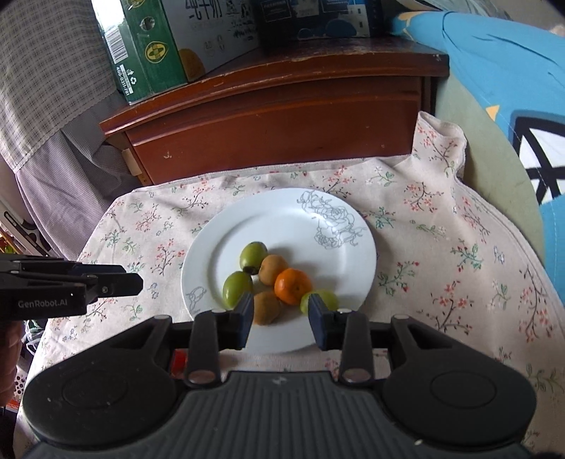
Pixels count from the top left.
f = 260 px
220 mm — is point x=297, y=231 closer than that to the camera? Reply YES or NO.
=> NO
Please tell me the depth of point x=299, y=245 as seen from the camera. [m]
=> 0.280 m, roughly.
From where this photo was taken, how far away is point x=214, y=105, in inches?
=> Roughly 11.9 in from the viewpoint.
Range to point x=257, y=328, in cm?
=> About 22.2 cm.
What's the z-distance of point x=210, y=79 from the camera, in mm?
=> The depth is 261 mm.
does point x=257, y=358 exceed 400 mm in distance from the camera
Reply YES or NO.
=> NO
